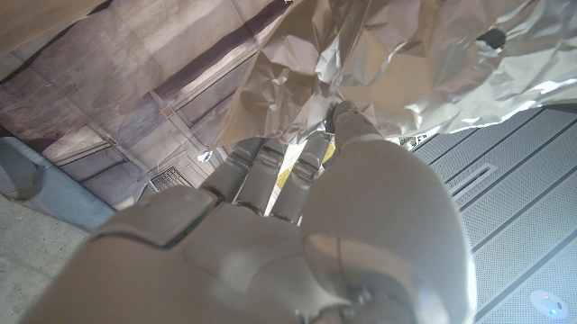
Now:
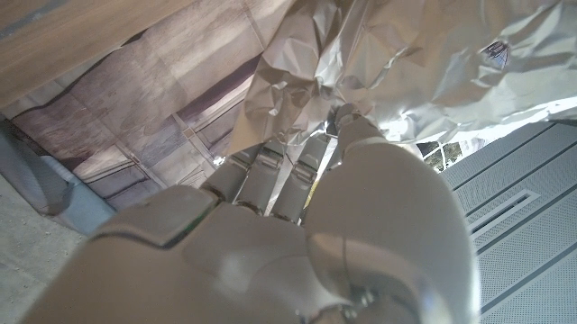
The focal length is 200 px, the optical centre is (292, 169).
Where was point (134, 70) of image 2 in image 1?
[104, 43]
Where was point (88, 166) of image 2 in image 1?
[59, 147]
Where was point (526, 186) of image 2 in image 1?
[487, 161]
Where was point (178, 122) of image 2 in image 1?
[156, 100]
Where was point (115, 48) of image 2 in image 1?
[81, 17]
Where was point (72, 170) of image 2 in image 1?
[41, 152]
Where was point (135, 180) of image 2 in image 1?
[113, 162]
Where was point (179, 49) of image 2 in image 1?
[153, 21]
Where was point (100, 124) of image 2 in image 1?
[69, 102]
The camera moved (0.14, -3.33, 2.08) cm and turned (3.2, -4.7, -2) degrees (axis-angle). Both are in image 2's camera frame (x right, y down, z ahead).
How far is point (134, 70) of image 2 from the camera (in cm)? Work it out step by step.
In image 1: (104, 43)
Lens distortion: small, but non-square pixels can throw off triangulation
Estimated depth ≈ 49.2 cm
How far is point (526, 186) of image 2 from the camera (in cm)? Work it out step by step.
In image 1: (487, 161)
Lens distortion: small
Corrected for the turn = (487, 161) rotated by (-3.2, 4.7, 2) degrees = (522, 180)
Shift in y = 180 − 186 = -6 px, too small to triangulate
Estimated depth ≈ 135.8 cm
